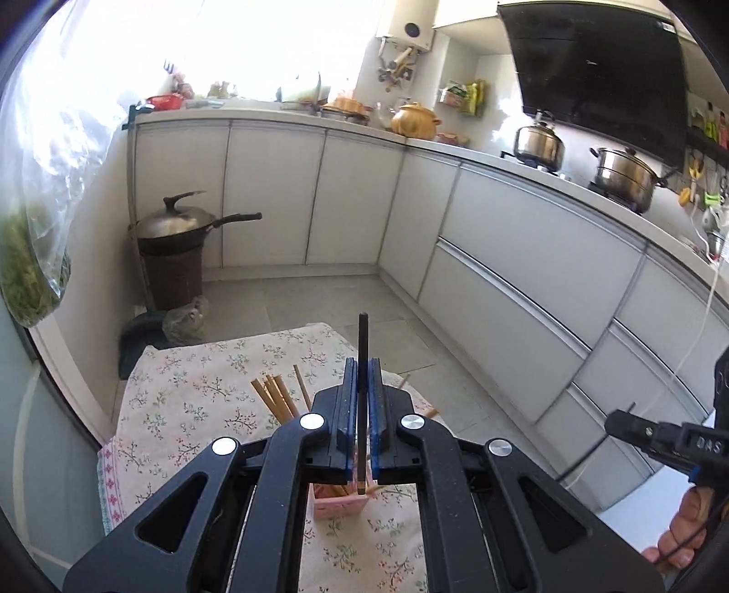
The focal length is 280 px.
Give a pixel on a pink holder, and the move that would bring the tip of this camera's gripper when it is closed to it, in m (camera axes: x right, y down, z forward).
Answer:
(339, 501), offset (-0.029, 0.201, 0.132)

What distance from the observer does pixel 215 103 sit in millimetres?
1069

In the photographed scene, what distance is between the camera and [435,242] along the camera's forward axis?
1.115 m

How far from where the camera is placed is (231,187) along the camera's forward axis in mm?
989

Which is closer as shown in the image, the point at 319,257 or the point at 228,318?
the point at 228,318

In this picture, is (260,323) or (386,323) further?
(386,323)

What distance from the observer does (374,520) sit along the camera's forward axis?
31.4 cm

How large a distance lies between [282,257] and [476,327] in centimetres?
90.8

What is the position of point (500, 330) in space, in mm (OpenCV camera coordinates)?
(454, 108, 856)

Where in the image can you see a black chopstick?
(363, 346)

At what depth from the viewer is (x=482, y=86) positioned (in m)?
1.230

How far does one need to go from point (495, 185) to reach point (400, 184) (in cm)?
57.0

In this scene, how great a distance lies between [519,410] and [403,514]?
649 millimetres

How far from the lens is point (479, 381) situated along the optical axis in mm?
988

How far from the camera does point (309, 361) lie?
0.567m

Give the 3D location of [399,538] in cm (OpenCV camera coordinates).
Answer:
(5.1, 34.4, 29.1)

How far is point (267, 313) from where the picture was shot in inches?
43.90

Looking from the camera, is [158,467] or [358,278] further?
[358,278]

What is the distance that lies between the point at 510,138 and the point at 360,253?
1.088m
